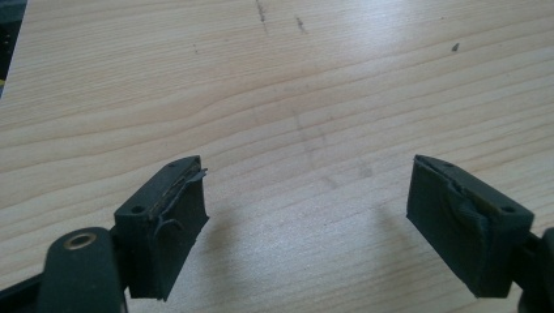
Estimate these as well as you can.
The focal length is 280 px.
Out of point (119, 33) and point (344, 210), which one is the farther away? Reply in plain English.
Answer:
Point (119, 33) is more distant.
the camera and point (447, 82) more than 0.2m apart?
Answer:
nope
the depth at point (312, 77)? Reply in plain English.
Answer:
Its depth is about 0.151m.
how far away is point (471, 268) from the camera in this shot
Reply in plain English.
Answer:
Roughly 0.069m.
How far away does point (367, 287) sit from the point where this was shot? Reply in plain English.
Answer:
Approximately 0.103m.
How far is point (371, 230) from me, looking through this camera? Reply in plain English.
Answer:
Close to 0.113m.
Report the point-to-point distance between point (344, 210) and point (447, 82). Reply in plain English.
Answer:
I'd say 0.090m.
